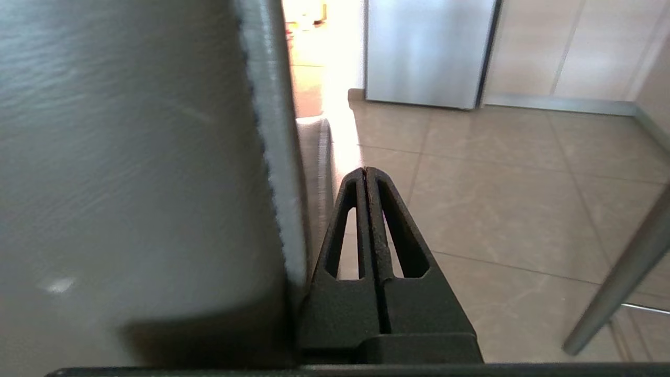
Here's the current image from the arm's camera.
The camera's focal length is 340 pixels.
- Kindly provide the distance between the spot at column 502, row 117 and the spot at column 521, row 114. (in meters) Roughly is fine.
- 0.11 meters.
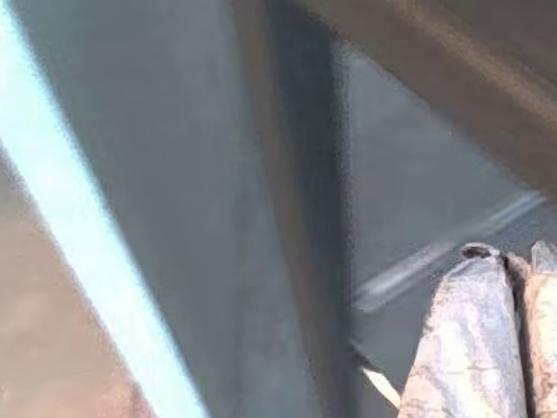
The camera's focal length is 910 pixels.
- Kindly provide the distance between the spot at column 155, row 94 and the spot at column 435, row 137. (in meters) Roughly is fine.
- 0.47 meters.
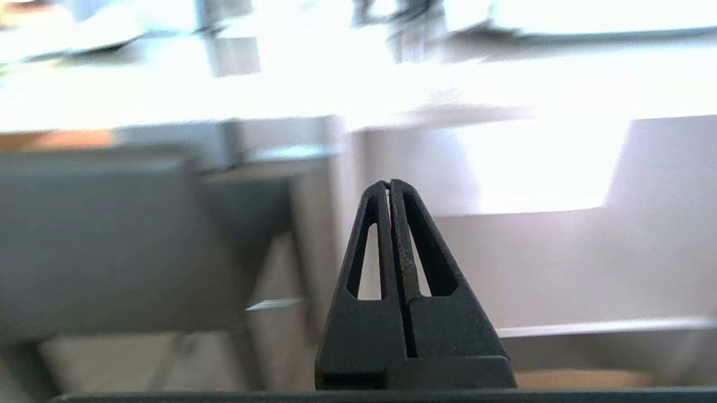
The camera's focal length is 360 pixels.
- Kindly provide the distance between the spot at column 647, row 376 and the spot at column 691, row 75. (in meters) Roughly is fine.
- 0.61 meters.
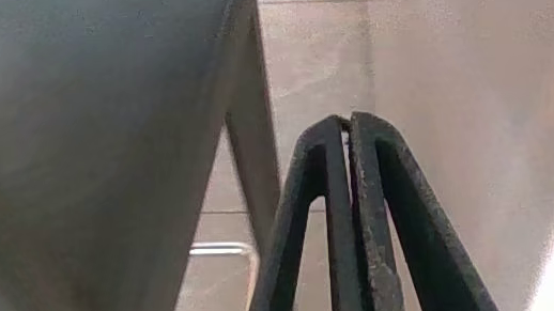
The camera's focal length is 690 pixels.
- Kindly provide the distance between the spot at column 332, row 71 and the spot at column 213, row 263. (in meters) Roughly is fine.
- 0.51 meters.
